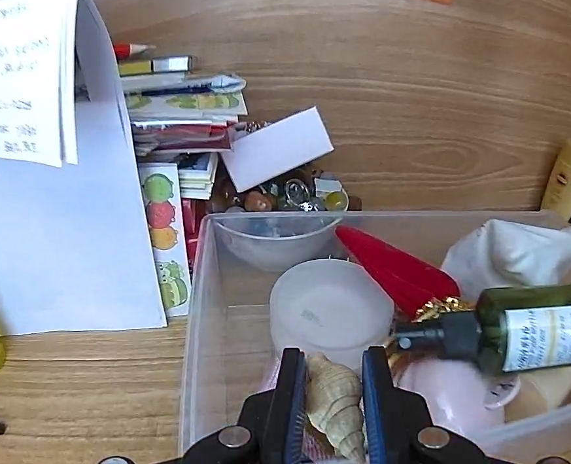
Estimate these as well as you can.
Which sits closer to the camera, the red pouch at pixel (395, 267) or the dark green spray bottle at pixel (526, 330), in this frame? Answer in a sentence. I'd say the dark green spray bottle.
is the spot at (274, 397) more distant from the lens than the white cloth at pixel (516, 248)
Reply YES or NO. NO.
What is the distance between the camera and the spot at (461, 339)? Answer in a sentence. Its depth is about 15.7 cm.
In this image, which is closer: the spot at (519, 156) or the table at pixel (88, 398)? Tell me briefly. The table at pixel (88, 398), by the look of it.
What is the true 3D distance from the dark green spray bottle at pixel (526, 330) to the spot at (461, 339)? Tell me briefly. Around 2.9 cm, point to point.
